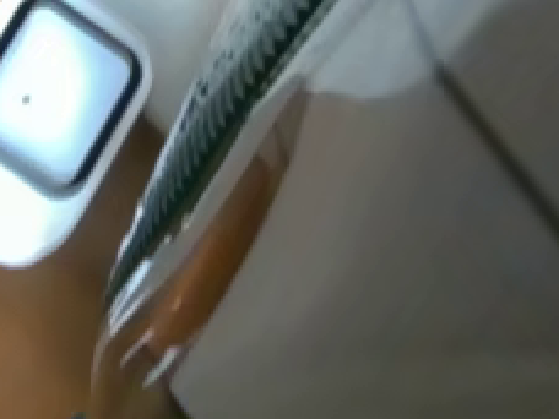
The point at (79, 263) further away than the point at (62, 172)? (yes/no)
yes
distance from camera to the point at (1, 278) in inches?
It's roughly 16.6 inches from the lens.
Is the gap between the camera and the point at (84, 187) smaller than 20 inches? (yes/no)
yes
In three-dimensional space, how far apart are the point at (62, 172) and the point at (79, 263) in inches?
approx 3.4 inches
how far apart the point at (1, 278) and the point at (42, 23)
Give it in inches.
The distance is about 5.6 inches.
